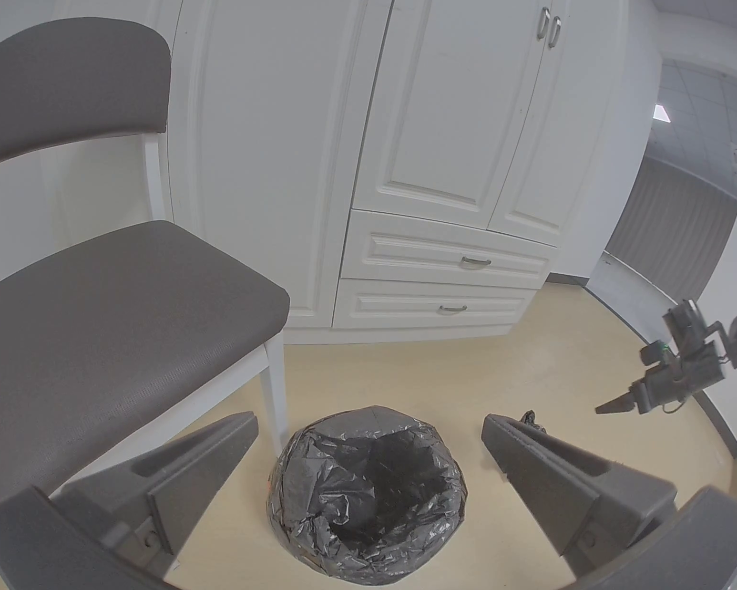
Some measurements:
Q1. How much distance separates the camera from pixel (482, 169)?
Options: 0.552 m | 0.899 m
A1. 0.552 m

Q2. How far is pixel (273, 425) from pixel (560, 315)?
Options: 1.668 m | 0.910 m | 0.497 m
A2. 1.668 m

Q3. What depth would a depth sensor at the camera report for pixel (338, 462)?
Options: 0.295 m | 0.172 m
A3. 0.295 m

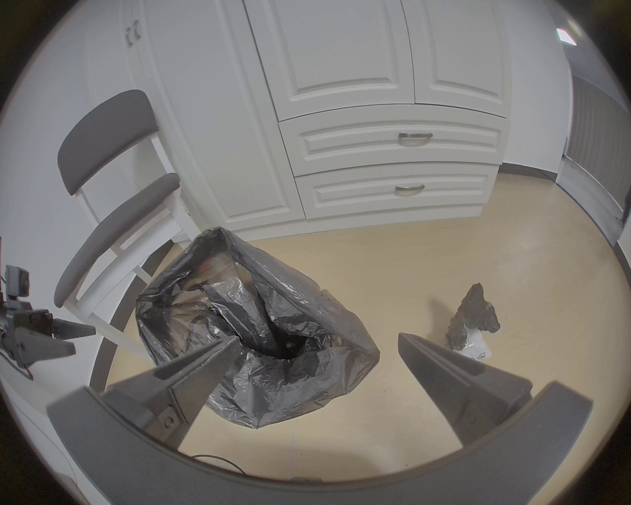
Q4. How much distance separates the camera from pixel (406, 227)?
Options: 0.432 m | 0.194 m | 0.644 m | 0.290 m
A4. 0.644 m

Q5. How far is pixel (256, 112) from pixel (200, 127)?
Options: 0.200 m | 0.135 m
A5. 0.200 m

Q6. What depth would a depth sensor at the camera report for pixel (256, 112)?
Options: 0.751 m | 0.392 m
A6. 0.392 m

